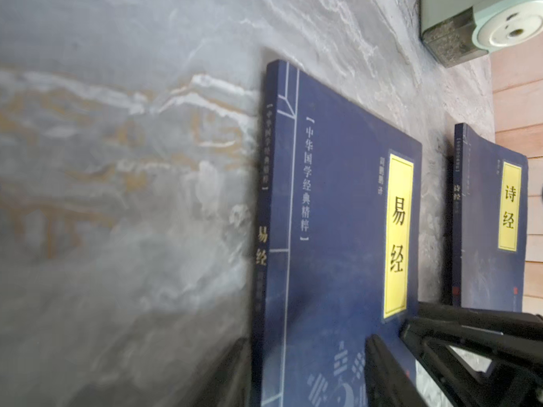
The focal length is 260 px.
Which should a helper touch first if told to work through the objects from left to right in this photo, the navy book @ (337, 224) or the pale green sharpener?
the navy book
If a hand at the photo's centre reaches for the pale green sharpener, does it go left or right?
right
